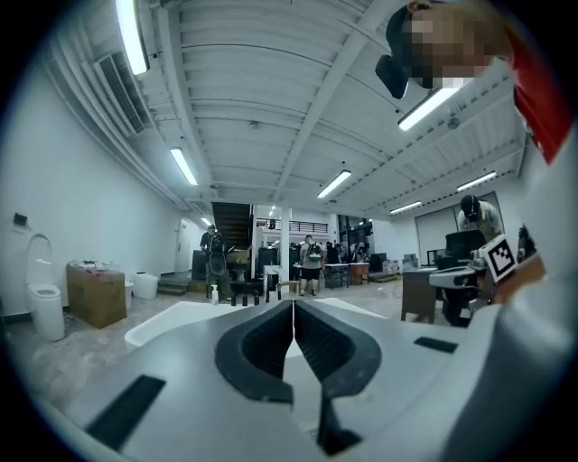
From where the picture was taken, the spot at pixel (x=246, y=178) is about 10.3 feet away.
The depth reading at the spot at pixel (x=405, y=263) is 14.4 feet.
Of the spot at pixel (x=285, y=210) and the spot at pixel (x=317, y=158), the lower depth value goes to the spot at pixel (x=317, y=158).
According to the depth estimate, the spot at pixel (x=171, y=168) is 7.5 feet from the camera.
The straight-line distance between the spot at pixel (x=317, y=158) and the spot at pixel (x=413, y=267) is 17.6 feet.
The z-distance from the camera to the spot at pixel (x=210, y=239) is 8.4 feet.
